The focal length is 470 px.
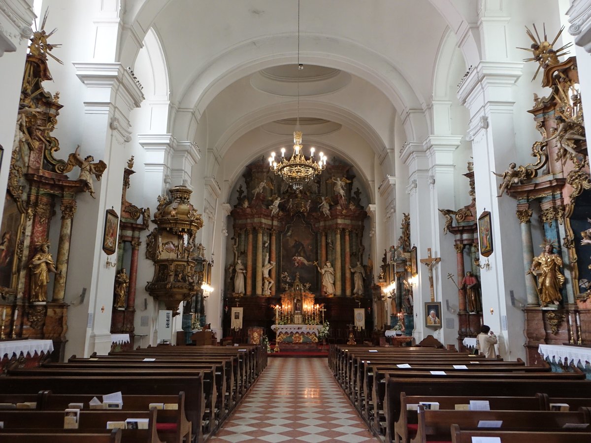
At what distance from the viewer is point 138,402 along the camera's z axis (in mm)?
3639

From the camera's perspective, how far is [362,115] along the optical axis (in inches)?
703

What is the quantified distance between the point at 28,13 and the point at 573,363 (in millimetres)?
8021

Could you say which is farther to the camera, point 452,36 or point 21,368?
point 452,36

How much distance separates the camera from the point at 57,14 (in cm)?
886

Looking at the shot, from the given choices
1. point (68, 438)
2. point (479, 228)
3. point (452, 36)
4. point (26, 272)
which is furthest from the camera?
point (452, 36)

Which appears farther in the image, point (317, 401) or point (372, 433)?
point (317, 401)

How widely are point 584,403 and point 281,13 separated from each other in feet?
38.3

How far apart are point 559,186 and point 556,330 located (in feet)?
7.32

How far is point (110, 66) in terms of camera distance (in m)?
8.45

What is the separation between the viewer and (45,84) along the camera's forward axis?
8.61 meters

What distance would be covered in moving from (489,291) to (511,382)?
13.7 ft

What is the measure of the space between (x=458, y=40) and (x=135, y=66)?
8149 millimetres

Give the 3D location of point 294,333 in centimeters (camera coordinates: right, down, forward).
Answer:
(-5, 418, 1752)

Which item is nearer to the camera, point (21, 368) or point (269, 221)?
point (21, 368)

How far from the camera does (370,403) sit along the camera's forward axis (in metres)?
5.72

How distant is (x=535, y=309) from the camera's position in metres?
7.36

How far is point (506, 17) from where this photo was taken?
8680mm

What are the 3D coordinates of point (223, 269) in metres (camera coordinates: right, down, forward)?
(-3.35, 2.23, 21.81)

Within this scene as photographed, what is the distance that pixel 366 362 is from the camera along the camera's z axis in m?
6.05

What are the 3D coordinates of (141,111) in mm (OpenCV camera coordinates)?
(-4111, -2940, 12539)

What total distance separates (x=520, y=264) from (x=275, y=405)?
15.0ft

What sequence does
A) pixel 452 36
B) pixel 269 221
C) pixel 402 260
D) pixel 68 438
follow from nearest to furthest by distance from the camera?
1. pixel 68 438
2. pixel 452 36
3. pixel 402 260
4. pixel 269 221
